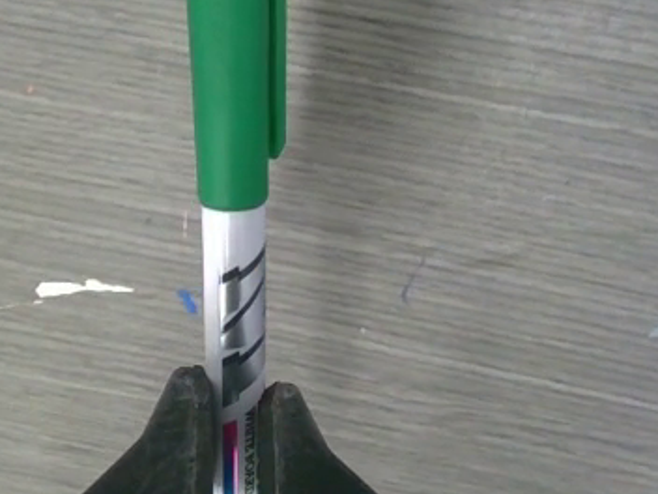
Please compare the surface at (64, 322) and the surface at (501, 139) and say which is nearer to the camera.
[a] the surface at (501, 139)
[b] the surface at (64, 322)
Answer:
a
Quick one: depth of the surface at (6, 315)?
[a] 32 centimeters
[b] 21 centimeters
Answer:
b
What is the distance between the camera and the surface at (346, 395)?
[a] 73 centimeters
[b] 12 centimeters
[c] 22 centimeters
[d] 40 centimeters
Answer:
c
From this vantage point, how far off is the surface at (21, 244)?
[a] 20 centimeters
[b] 39 centimeters
Answer:
a
Could you work out the distance between the surface at (421, 388) and the surface at (501, 139)?
[a] 2 centimeters
[b] 4 centimeters
[c] 14 centimeters
[d] 7 centimeters
Answer:
d
